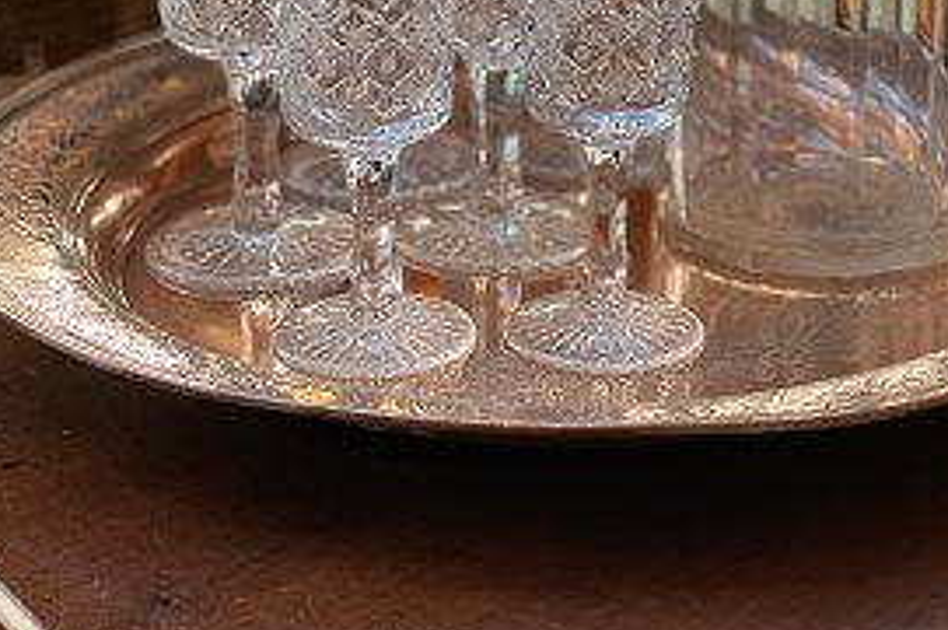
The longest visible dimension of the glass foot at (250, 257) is 51 millimetres.
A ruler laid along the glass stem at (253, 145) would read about 44 millimetres.
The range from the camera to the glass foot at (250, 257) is 1029 millimetres.
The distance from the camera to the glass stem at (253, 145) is 1053 millimetres.
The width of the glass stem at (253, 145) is 11 millimetres.
